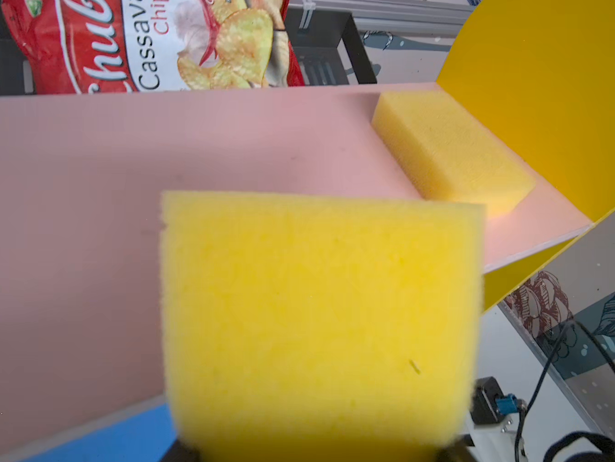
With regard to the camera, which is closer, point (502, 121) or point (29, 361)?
point (29, 361)

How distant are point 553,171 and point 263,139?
0.239m

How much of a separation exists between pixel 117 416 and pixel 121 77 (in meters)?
0.294

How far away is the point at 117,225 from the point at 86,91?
0.210m

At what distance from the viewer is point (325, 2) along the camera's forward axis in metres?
0.399

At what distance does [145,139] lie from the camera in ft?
0.652

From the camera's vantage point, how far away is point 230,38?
1.068 feet

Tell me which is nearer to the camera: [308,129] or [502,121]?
[308,129]

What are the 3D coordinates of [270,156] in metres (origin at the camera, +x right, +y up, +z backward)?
(-0.025, 0.048, -0.211)

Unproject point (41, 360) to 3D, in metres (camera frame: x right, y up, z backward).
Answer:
(-0.099, -0.045, -0.118)

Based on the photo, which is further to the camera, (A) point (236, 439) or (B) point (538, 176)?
(B) point (538, 176)

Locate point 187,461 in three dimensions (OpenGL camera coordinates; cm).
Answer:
(-2.5, -4.5, -6.7)

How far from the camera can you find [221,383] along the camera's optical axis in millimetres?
63

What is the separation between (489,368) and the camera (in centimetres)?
58.5

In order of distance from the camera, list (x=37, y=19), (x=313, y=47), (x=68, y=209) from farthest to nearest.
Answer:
(x=313, y=47)
(x=37, y=19)
(x=68, y=209)

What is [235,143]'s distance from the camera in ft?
0.699

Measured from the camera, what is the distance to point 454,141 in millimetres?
216

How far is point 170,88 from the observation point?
0.312 metres

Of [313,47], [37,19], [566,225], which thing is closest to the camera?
[566,225]

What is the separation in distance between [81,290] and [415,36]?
608 millimetres

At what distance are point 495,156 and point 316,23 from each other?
31.4cm

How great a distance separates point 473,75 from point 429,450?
327mm

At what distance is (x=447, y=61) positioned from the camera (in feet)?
1.049
